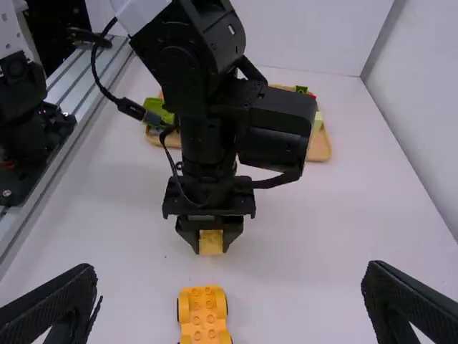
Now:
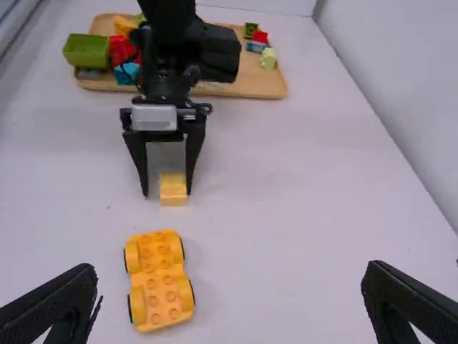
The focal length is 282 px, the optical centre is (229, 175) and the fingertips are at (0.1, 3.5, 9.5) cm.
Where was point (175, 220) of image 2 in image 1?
[222, 275]
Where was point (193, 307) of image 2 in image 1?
out of view
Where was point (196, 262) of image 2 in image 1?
[237, 319]
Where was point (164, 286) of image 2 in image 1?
[209, 339]
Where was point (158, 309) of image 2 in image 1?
out of view
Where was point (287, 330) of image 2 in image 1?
out of view
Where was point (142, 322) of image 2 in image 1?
out of view
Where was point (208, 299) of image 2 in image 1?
out of view
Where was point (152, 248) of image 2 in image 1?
[200, 301]
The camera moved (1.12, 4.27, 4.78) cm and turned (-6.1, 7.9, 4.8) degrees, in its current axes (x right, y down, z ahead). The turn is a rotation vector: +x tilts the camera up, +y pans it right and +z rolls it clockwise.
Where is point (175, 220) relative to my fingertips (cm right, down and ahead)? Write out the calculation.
In image 1: (222, 275)
Lens distortion: small
Without the rotation = (222, 275) rotated by (6.1, -7.9, -4.8) degrees = (191, 245)
Shift in y = 245 − 220 = 25 px
Pixels from centre = 245 − 175 = 70 px
Depth = (focal length × move down − pixels from centre × move ahead) ÷ shift = (282 × 4.27 − 70 × 4.78) ÷ 25 = (1204.14 − 334.6) ÷ 25 = 869.54 ÷ 25 = 34.8 cm
Right of the camera = (x − centre x) × depth ÷ focal length = (175 − 229) × 34.8 ÷ 282 = -6.7 cm
Down from the camera = (y − centre y) × depth ÷ focal length = (220 − 175) × 34.8 ÷ 282 = 5.6 cm
Offset = (right, down, depth) − fingertips = (-6.7, 5.6, 34.8) − (0.1, 3.5, 9.5) = (-6.8, 2.1, 25.3) cm
Between the fingers? no
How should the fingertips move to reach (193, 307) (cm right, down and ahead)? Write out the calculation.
In image 1: out of view, so can't triangulate
Depth ≈ 26.2 cm
Right of the camera = (x − centre x) × depth ÷ focal length = (193 − 229) × 26.2 ÷ 282 = -3.3 cm
Down from the camera = (y − centre y) × depth ÷ focal length = (307 − 175) × 26.2 ÷ 282 = 12.3 cm
Offset = (right, down, depth) − fingertips = (-3.3, 12.3, 26.2) − (0.1, 3.5, 9.5) = (-3.4, 8.8, 16.7) cm
Between the fingers? no
